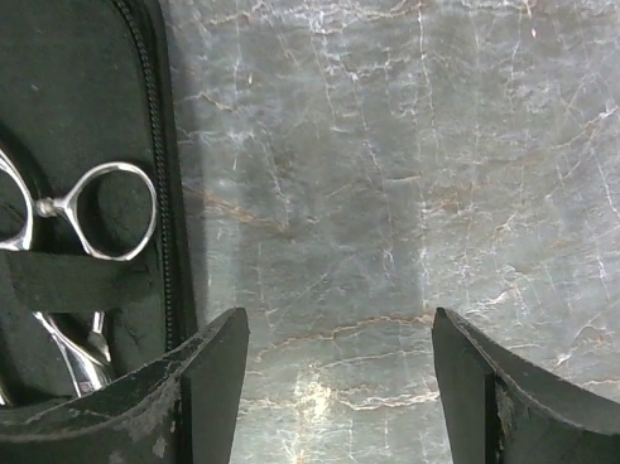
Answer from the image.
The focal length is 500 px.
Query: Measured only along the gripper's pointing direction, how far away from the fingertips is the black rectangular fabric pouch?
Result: 5.2 cm
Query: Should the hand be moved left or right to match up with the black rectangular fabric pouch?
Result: left
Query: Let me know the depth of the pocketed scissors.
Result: 14.8 cm
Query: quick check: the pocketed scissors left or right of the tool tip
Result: left
